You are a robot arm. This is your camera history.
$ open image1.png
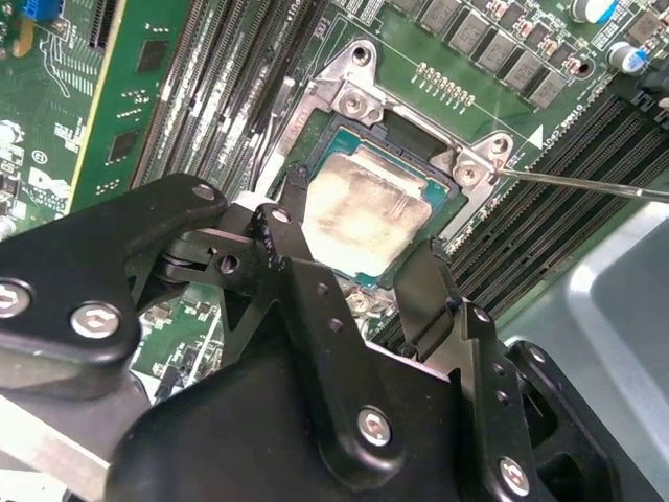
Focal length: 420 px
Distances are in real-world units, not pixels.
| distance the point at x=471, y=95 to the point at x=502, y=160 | 0.026 m |
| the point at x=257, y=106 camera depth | 0.135 m |
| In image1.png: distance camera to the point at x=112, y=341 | 0.058 m |
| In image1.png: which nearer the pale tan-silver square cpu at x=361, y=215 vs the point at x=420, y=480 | the point at x=420, y=480 |
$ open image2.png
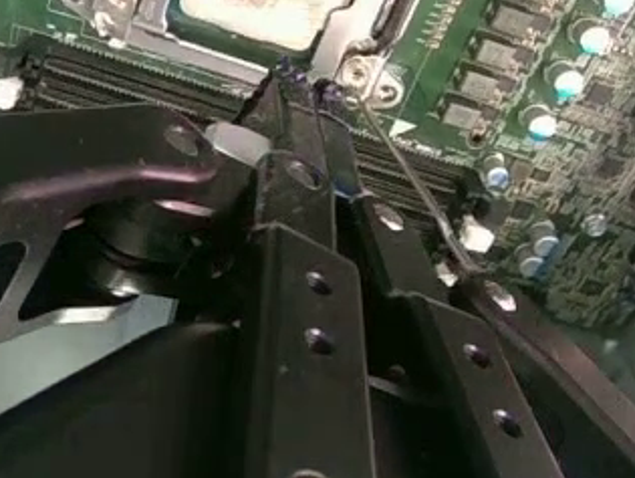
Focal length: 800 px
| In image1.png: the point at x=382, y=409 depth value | 0.065 m |
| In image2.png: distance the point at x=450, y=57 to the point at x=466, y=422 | 0.163 m |
